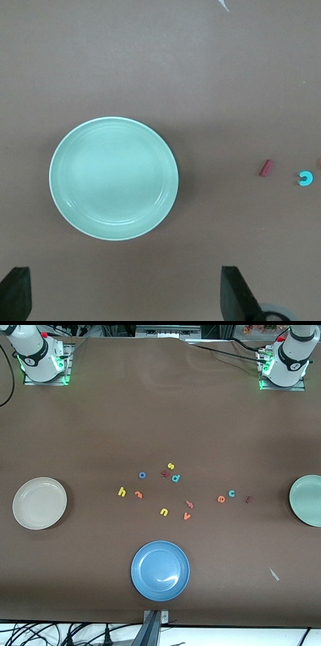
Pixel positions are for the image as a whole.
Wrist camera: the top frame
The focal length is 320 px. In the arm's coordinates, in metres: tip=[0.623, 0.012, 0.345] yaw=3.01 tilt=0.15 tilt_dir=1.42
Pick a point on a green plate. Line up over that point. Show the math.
Green plate: at (113, 180)
Going straight down, the gripper lands at: (141, 139)
Gap right in the image ~ -0.045 m
Gap up in the image ~ -0.064 m
Image right, in the arm's axes = (cos(yaw), sin(yaw)) = (cos(3.01), sin(3.01)) = (-0.991, 0.131)
Image up, in the arm's axes = (-sin(yaw), cos(yaw)) = (-0.131, -0.991)
Move = gap right * image right + gap up * image up = -0.045 * (-0.991, 0.131) + (-0.064) * (-0.131, -0.991) = (0.053, 0.058) m
Goal = tip + move = (0.623, 0.012) + (0.053, 0.058) = (0.676, 0.070) m
Distance to move = sqrt(0.053**2 + 0.058**2) = 0.079 m
Already lined up (within 0.02 m)? 0.079 >= 0.02, so no
